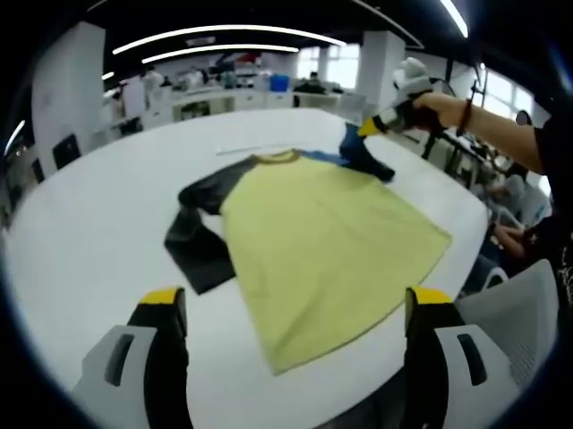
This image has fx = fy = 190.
1. What's the depth of the shirt seen at (322, 241) in this frame (centimeters)? Reply in plain English.
I'd say 26.4 cm.
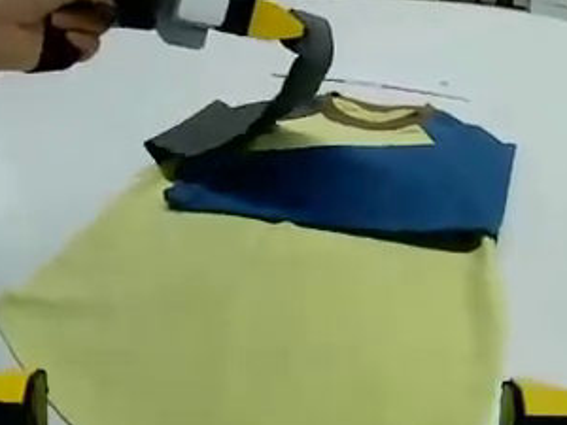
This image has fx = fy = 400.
2. What's the depth of the yellow garment seen at (274, 354) in this frame (centimeters)? Reply in plain English.
I'd say 22.8 cm.
